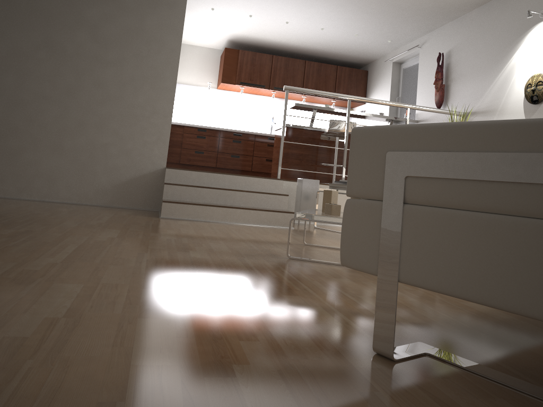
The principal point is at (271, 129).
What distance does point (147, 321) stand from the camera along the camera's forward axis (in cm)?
122

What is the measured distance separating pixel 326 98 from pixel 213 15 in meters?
2.68

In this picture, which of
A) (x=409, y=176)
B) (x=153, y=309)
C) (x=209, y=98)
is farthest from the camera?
(x=209, y=98)

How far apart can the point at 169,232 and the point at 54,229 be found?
2.36 ft

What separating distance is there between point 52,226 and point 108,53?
94.2 inches

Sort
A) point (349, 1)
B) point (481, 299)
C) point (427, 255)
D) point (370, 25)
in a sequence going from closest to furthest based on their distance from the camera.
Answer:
point (481, 299) → point (427, 255) → point (349, 1) → point (370, 25)

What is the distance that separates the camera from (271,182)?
15.8 ft

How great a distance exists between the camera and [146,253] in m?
2.23

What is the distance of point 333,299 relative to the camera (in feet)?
5.49

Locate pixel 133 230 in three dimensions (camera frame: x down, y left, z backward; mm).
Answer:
(661, 904, -3038)

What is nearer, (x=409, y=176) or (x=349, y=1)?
(x=409, y=176)

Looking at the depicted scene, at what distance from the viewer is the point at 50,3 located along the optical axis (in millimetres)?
4695

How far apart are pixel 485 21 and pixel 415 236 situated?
17.1 ft

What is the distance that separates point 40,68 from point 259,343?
4.31 meters

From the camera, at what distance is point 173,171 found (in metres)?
4.58

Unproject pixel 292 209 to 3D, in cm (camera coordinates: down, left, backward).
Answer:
(88, -23, -509)

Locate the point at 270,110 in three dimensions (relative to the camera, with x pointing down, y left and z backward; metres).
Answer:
(-0.36, 0.02, -8.86)

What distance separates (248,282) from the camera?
182 cm

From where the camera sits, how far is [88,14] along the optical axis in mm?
4770

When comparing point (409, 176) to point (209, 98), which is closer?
point (409, 176)

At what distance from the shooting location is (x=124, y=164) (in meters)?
4.72

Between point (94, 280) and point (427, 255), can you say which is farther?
point (94, 280)

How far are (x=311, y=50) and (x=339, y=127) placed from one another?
8.57 feet
